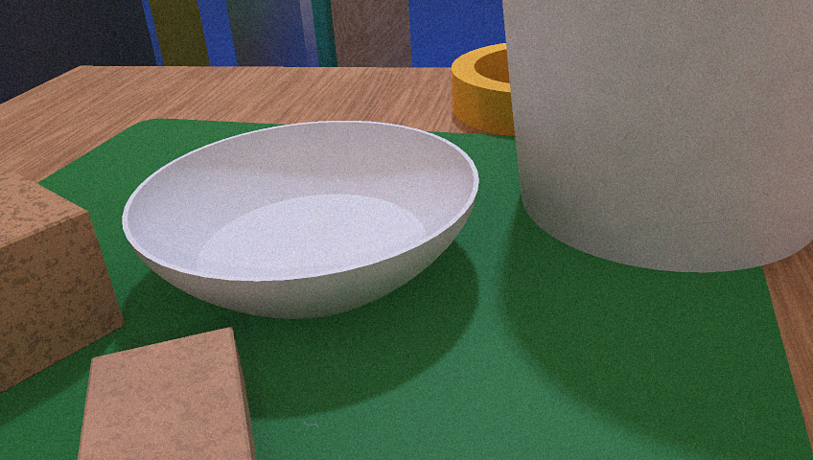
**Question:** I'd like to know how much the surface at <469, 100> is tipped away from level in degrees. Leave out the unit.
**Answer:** 90

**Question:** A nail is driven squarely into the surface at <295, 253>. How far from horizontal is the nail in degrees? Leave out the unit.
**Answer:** 90

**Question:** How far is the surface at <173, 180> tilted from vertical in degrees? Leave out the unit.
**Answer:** 22

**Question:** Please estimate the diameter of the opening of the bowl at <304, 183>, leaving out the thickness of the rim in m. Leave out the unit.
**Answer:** 0.122

